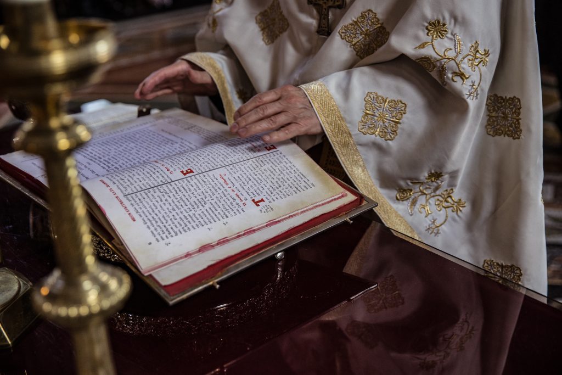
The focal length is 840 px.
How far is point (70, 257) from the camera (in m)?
0.605
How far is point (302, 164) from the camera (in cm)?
99.7
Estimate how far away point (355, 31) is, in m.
1.174
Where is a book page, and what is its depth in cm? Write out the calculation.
Pixel: (204, 188)
Endpoints: (96, 200), (330, 177)
Size in pixels = sqrt((330 - 96)^2 + (200 - 177)^2) = 235 px
Actual size: about 26.2 cm
Depth = focal length * actual size / size in pixels = 840 * 26.2 / 235 = 93.7 cm
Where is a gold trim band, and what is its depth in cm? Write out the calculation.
Pixel: (352, 155)
Endpoints: (307, 83), (417, 239)
Size in pixels = sqrt((417 - 307)^2 + (239 - 83)^2) = 191 px
Actual size: about 25.8 cm
Depth = focal length * actual size / size in pixels = 840 * 25.8 / 191 = 113.5 cm
